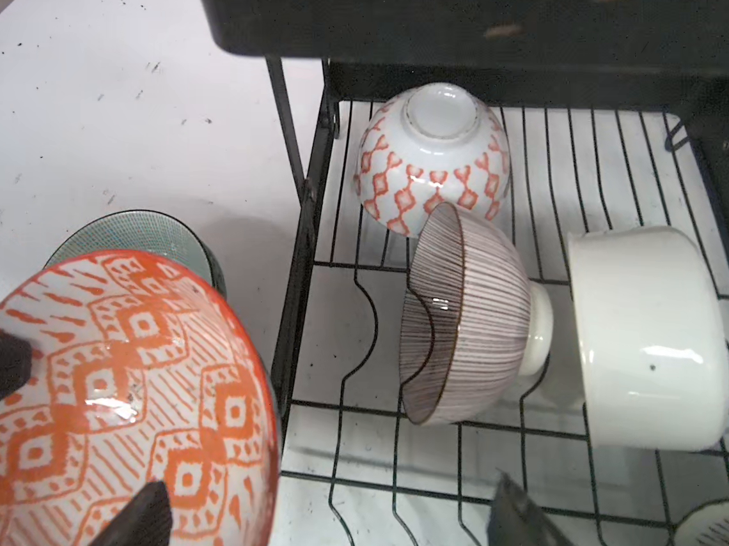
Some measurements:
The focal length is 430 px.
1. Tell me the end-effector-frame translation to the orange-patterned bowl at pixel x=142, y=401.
7.3 cm left, 3.9 cm down, 6.9 cm forward.
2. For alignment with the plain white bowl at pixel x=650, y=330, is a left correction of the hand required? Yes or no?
No.
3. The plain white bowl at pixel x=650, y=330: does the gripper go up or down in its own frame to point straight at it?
Down.
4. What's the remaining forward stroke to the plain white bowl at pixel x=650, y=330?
About 8.8 cm.
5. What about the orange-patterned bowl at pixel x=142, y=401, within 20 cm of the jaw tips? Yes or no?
Yes.
